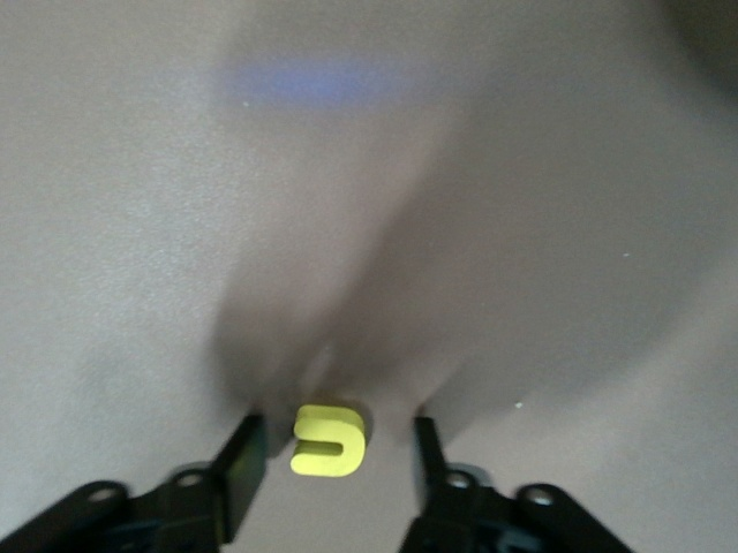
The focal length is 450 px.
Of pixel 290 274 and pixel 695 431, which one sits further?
pixel 695 431

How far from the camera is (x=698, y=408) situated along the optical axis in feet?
0.519

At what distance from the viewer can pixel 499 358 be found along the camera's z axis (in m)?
0.148

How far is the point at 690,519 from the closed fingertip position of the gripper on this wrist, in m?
0.143

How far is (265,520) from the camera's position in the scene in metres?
0.168

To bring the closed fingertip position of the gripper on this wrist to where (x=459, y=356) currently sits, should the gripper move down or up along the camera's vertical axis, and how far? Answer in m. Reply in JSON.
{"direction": "up", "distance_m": 0.034}

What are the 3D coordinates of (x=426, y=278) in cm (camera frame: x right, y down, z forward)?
(1.7, 0.0, 13.7)

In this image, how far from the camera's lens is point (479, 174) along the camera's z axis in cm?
12.7

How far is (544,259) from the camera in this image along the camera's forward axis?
0.137 m

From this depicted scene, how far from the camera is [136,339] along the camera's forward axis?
5.53 inches

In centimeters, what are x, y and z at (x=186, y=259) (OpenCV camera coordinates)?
(-5.5, -0.6, 13.2)

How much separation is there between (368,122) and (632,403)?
0.132 metres

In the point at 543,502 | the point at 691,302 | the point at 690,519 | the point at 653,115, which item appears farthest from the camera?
the point at 690,519

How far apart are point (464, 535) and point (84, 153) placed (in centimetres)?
13.3

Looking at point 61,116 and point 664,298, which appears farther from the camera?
point 664,298

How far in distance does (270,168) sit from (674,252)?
0.125 meters

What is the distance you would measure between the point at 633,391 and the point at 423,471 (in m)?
0.084

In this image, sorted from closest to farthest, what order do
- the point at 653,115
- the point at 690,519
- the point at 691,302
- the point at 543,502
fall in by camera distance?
the point at 543,502
the point at 653,115
the point at 691,302
the point at 690,519

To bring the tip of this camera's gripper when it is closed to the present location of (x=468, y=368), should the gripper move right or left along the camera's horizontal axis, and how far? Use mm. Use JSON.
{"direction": "right", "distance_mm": 43}

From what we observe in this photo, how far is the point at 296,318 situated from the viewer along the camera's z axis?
140 millimetres

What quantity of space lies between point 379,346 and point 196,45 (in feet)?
0.326

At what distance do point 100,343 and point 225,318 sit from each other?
0.135ft

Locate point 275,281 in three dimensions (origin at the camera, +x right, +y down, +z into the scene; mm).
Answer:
(-29, 1, 136)

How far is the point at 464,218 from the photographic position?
13.1 cm

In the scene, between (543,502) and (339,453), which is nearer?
(543,502)

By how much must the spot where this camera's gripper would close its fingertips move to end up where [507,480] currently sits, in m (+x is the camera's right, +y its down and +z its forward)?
(0.062, 0.016, 0.002)

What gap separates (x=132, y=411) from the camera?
0.490 feet
